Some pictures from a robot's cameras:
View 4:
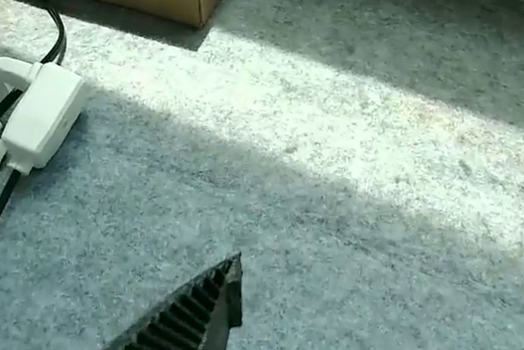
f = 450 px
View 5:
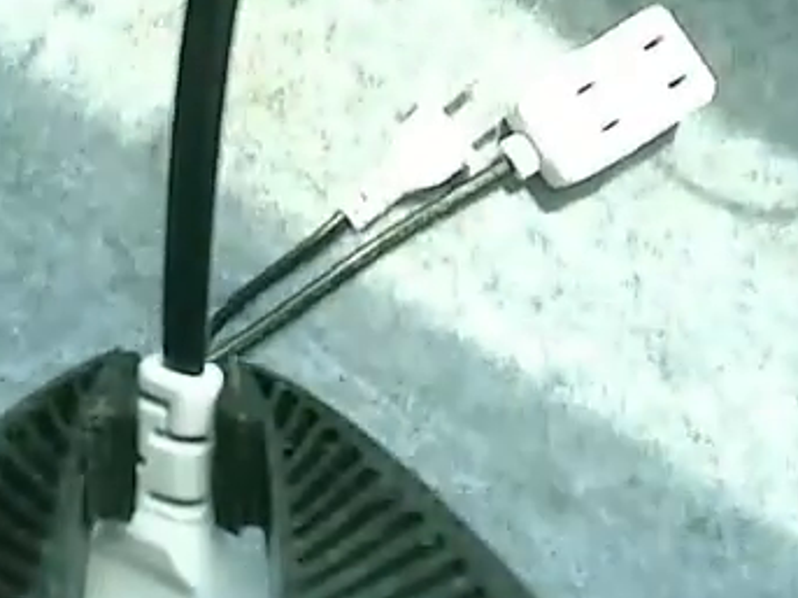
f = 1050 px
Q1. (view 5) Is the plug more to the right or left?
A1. right

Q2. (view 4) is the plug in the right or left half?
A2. left

